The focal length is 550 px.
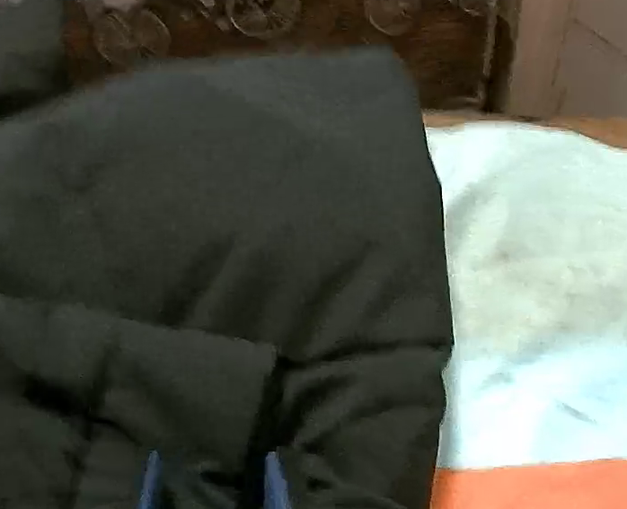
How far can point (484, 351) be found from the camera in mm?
160

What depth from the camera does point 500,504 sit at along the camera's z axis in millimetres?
130

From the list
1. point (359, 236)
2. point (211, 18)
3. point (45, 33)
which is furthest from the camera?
point (211, 18)

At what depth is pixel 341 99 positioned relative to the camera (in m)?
0.169

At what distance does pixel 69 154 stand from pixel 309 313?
0.078 metres

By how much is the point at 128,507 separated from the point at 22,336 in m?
0.048

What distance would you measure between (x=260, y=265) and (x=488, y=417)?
0.078 m

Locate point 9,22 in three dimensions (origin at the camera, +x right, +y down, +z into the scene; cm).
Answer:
(-15.0, -12.7, 23.8)

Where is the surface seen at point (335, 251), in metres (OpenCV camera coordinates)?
(0.005, -0.001, 0.137)

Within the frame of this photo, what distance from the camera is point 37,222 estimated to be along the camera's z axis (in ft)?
0.419

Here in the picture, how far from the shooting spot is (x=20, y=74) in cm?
22.7

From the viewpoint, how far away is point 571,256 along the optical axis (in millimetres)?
185

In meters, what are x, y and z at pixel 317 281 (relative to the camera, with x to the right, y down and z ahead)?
(0.001, 0.007, 0.135)

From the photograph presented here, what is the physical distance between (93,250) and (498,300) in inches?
4.79

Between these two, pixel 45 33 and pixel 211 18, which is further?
pixel 211 18

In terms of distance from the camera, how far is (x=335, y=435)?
121 mm

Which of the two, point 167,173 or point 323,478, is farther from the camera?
point 167,173

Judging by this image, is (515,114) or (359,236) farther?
(515,114)

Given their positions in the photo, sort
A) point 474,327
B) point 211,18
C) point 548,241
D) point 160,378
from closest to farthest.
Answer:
1. point 160,378
2. point 474,327
3. point 548,241
4. point 211,18

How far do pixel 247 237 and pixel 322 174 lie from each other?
2.8cm

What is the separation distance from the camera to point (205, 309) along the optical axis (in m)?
0.129

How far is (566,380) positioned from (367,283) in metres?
0.076

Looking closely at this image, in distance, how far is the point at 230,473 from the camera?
110 mm
